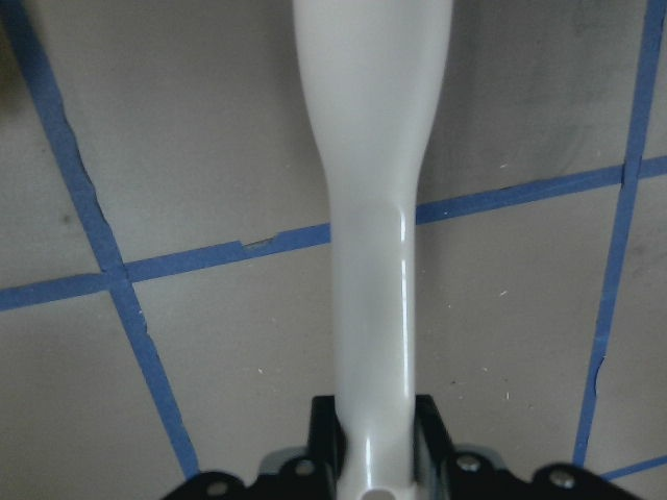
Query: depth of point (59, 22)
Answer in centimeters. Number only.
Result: 16.2
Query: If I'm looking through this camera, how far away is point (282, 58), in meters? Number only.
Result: 0.181
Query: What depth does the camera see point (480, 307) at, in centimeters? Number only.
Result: 25.4
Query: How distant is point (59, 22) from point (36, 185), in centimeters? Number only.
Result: 6.0
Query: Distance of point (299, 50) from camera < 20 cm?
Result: yes
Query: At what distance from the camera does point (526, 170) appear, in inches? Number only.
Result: 8.8
